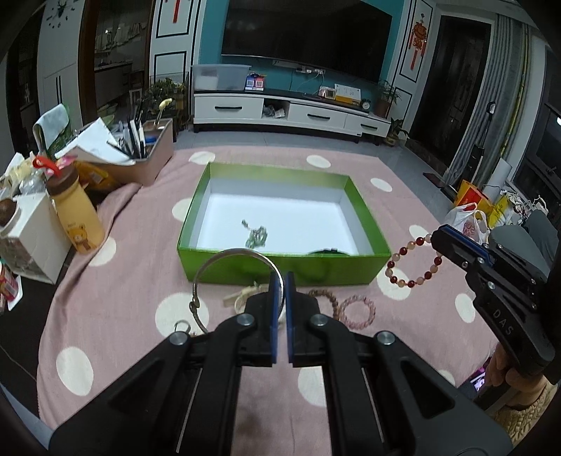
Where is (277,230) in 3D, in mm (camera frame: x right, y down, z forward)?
(-5, 15, 368)

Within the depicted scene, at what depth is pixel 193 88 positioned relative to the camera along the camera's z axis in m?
1.443

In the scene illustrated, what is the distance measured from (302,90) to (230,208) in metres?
2.058

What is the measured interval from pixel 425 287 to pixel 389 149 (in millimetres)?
2478

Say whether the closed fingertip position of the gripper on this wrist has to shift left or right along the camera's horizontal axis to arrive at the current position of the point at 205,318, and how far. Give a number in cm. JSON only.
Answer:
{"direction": "left", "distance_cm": 9.2}

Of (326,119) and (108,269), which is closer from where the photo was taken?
(108,269)

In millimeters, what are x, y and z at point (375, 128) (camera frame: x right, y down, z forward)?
(1049, -1032, 2050)

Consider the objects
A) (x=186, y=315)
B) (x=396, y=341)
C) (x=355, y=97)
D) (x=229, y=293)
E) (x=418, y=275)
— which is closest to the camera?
(x=396, y=341)

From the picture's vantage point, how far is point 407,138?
2.538m

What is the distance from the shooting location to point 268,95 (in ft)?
5.359

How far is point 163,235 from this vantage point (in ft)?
1.055

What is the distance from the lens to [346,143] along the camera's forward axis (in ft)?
6.861

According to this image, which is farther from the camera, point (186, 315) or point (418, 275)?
point (418, 275)

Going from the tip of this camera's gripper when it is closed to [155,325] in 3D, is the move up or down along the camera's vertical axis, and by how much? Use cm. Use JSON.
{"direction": "down", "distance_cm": 9.4}

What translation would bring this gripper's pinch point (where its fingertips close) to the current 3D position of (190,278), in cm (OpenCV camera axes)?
(-12.0, 4.1, 13.4)

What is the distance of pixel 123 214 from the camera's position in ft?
1.096

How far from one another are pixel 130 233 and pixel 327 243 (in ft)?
1.131

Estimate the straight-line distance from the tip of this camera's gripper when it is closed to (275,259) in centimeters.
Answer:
11.3

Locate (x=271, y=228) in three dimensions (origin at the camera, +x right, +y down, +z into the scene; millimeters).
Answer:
(-16, 10, 371)

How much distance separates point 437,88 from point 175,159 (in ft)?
10.729

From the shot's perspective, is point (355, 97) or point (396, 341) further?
point (355, 97)

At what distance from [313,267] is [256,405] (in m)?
0.182

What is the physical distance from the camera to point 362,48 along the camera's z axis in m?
1.585

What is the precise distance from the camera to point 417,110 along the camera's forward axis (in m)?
2.215

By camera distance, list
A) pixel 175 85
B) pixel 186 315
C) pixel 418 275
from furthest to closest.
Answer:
1. pixel 175 85
2. pixel 418 275
3. pixel 186 315

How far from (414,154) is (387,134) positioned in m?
0.581

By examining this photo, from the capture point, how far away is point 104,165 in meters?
0.309
